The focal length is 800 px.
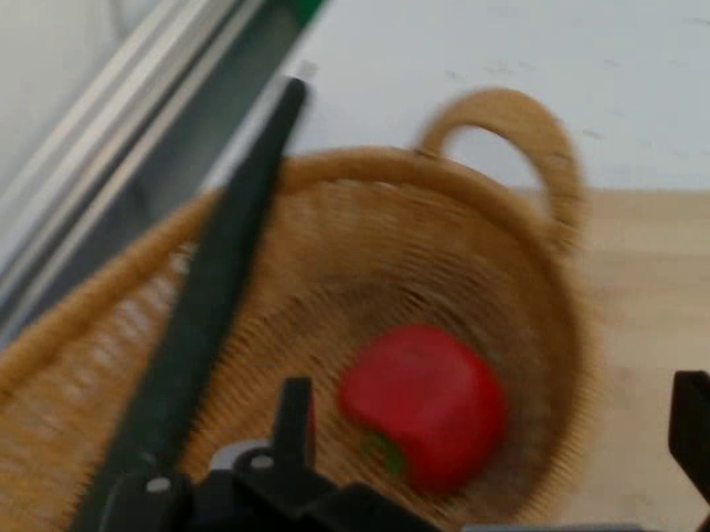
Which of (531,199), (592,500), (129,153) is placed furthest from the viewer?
(129,153)

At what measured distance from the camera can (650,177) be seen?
521 millimetres

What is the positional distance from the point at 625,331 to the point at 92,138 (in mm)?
444

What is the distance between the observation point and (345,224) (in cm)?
48.6

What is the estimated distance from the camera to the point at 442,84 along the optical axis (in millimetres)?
610

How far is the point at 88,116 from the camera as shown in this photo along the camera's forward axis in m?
0.676

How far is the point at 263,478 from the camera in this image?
0.127 metres

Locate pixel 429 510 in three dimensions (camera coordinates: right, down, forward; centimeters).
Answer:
(3.7, 12.3, 40.7)

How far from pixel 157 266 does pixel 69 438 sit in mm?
109

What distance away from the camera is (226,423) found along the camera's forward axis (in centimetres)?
45.2

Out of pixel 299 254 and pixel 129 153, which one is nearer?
pixel 299 254

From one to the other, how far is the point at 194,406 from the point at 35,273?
0.916ft

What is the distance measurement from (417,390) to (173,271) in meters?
0.157

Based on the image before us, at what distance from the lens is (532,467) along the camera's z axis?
39.1 centimetres

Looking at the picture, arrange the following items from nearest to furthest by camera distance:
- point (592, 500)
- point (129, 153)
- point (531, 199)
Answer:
point (592, 500)
point (531, 199)
point (129, 153)

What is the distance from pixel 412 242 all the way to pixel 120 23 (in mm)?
383

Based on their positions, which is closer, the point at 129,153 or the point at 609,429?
the point at 609,429

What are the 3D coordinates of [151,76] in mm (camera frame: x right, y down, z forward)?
(-173, -162, 684)

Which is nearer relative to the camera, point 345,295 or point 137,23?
point 345,295

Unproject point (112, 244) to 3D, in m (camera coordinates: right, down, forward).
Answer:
(-0.217, -0.019, 0.716)

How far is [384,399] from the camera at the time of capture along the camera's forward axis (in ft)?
1.286

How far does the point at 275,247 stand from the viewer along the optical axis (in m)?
0.484

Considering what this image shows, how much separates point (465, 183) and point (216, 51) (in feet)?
1.236
